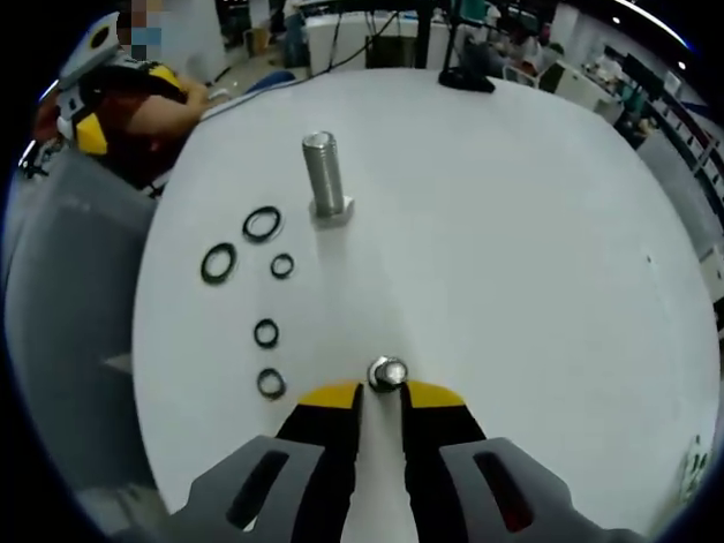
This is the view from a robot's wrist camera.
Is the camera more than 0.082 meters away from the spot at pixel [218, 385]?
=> yes
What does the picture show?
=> A gripper with yellow-tipped fingers is at a small metal part on a white table, with a tall bolt and five dark rings nearby.
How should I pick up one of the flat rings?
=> Gently, by its outer edges.
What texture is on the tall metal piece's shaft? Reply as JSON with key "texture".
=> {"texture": "threaded ridges"}
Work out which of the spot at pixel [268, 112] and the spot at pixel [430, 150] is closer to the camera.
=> The spot at pixel [430, 150] is closer.
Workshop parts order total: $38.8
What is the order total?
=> $38.8
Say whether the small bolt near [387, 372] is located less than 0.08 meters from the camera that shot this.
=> no
